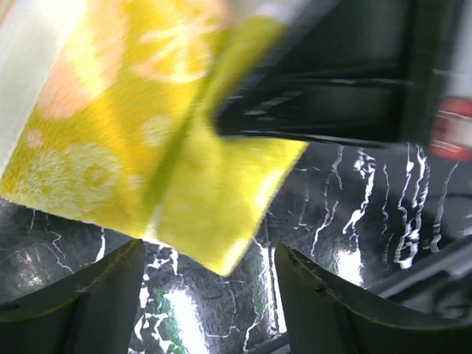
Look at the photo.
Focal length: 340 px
What's the depth to the yellow towel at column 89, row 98? Reply in plain English. The depth is 0.129 metres.
How far left or right should I steer the arm to line up with the yellow towel? Reply in plain English. Close to 0.047 metres to the left.
